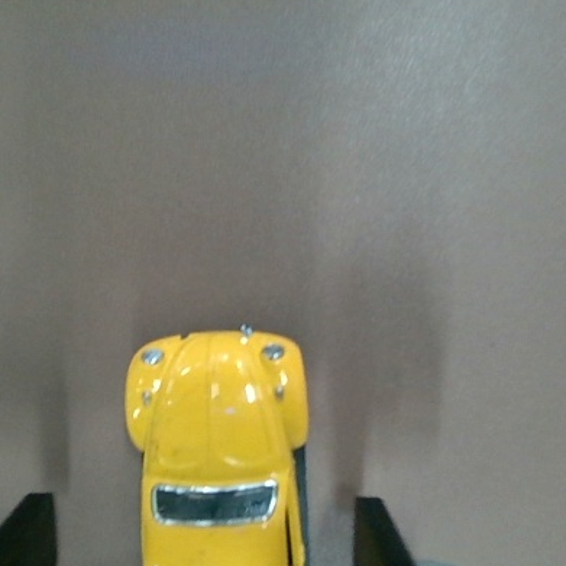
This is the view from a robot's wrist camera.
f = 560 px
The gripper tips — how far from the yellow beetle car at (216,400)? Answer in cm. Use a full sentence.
The straight-line distance between the gripper tips and the yellow beetle car at (216,400) is 5.1 cm.
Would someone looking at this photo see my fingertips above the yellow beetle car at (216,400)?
No.
